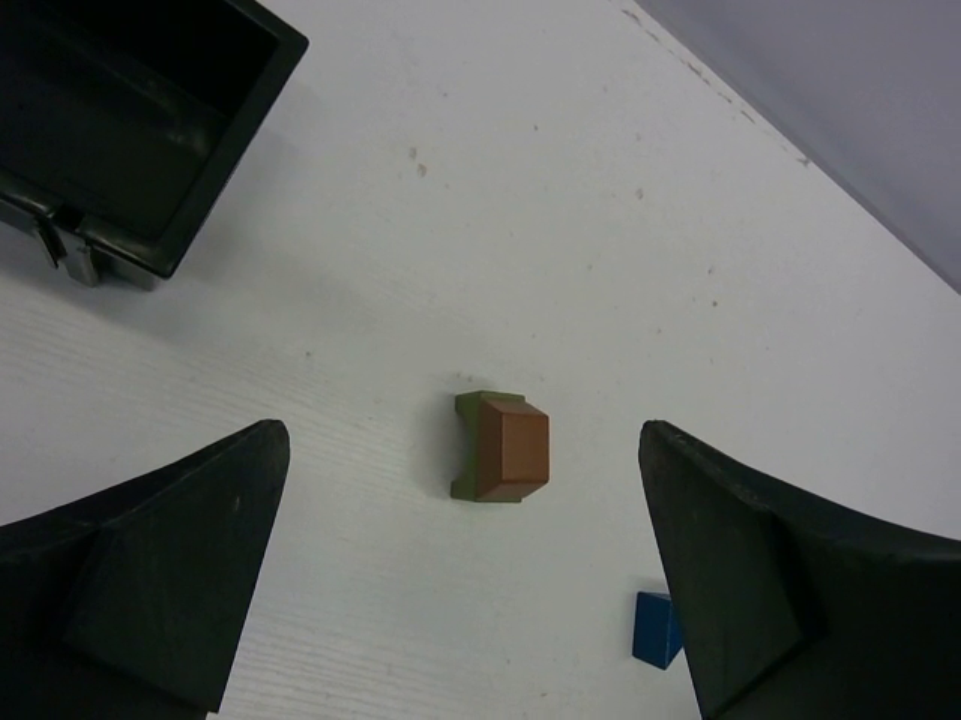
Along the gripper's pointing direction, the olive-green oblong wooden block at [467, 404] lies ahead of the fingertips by 4.8 inches.
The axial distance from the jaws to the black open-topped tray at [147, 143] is 7.2 inches.
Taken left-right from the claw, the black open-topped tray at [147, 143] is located 6.0 inches left.
